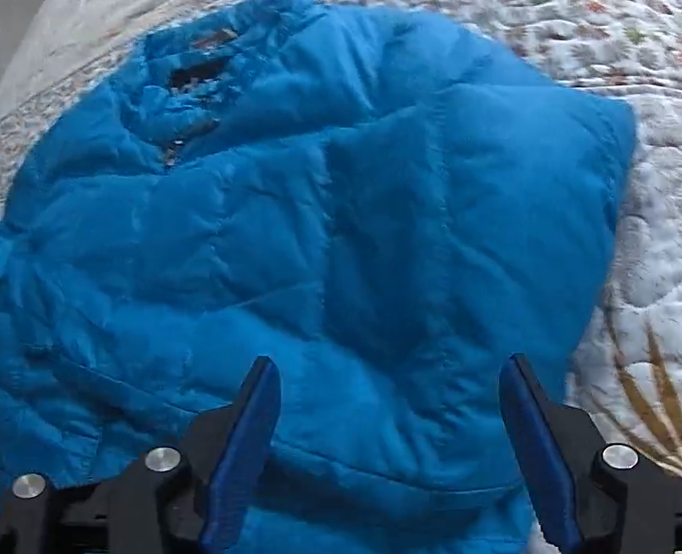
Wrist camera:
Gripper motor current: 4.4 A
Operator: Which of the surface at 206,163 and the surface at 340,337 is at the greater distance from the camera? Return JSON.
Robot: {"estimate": "surface at 206,163"}
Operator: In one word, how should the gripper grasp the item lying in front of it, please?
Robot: Gently
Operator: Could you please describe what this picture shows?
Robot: A bright blue quilted puffer garment lies on a pale patterned quilted cover, with two dark gripper fingers at the bottom of the view.
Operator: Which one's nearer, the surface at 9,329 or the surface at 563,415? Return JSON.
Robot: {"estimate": "surface at 563,415"}
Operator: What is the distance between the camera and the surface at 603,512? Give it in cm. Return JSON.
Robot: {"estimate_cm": 6.3}
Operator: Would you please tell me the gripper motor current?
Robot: It is 4.4 A.
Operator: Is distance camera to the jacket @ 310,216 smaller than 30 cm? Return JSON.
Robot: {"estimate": true}
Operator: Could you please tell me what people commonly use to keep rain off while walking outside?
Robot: An umbrella
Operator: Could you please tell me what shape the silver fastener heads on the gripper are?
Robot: The fastener heads are round.
